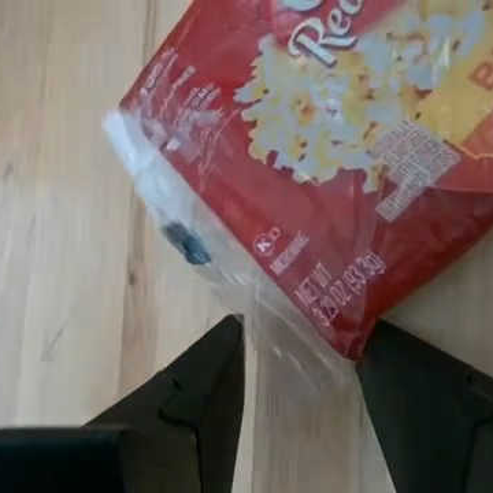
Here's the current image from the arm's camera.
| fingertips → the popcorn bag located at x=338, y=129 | 0.048 m |
